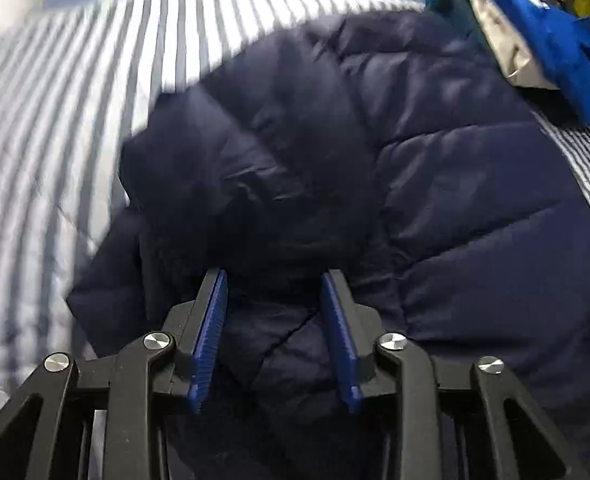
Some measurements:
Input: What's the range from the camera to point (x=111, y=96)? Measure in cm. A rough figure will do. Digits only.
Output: 22
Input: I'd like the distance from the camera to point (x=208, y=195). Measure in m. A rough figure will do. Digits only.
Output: 0.13
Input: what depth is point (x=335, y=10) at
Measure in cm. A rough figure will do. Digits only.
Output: 36
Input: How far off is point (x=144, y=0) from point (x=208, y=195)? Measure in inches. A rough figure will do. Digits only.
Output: 15
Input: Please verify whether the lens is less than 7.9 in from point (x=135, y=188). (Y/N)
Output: Y
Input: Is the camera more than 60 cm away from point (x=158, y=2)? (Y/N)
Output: N
